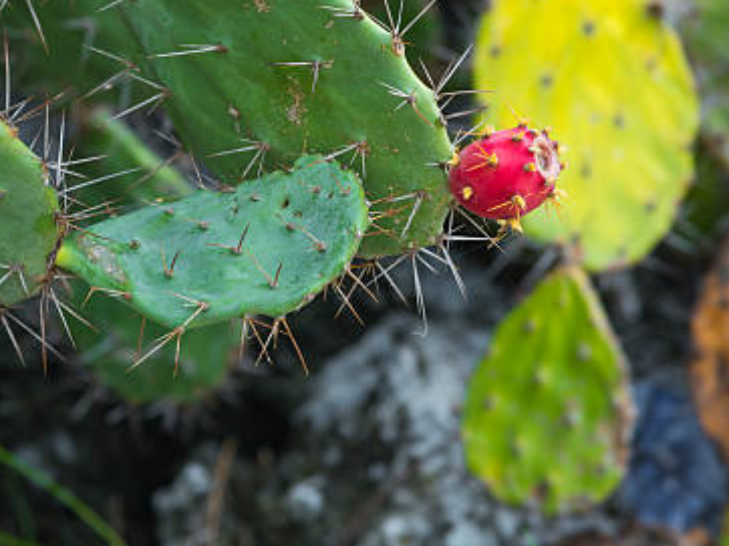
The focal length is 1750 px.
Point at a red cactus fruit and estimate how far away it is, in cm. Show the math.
Pixel: (506, 174)
Opposite edges: (454, 194), (556, 154)
Span in the image = sqrt((556 - 454)^2 + (194 - 154)^2) = 110 px
Physical span ≈ 4.5 cm
Depth = focal length * physical span / span in the image = 1750 * 4.5 / 110 = 71.6 cm
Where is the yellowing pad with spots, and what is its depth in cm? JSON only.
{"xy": [589, 83], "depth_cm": 106.6}
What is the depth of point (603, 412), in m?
1.059
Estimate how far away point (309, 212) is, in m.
0.731
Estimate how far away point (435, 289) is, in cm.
122.9
